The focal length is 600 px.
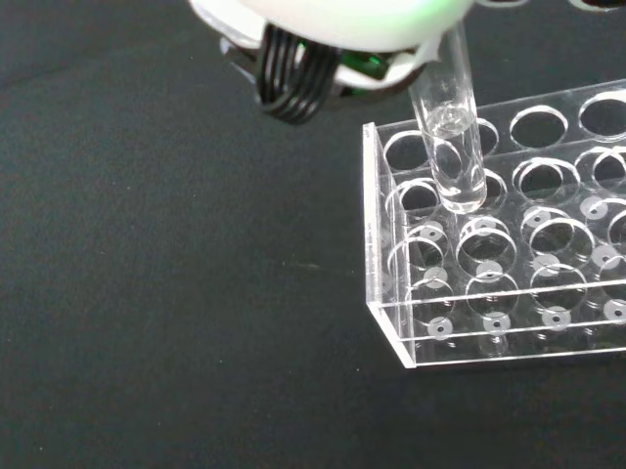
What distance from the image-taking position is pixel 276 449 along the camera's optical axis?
265mm

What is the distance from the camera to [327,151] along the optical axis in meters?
0.34

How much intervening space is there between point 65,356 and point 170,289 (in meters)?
0.07

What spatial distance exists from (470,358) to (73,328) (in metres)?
0.21

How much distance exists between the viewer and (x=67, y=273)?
0.35 metres

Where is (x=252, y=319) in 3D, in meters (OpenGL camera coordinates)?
(-0.032, -0.042, -0.299)

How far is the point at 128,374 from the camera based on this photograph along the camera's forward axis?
0.31 m

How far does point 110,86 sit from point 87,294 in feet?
0.53

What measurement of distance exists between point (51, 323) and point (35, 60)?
235mm

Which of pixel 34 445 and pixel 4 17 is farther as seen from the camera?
pixel 4 17

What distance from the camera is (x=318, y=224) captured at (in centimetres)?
31.5

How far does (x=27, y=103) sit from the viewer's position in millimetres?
441

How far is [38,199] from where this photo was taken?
0.39 m

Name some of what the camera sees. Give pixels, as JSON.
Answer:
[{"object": "glass test tube", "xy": [448, 127]}]

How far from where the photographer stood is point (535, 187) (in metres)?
0.29

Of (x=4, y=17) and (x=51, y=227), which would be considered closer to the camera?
(x=51, y=227)

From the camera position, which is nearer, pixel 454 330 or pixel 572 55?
pixel 454 330

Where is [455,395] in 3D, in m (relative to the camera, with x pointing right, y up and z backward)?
(0.059, -0.068, -0.253)
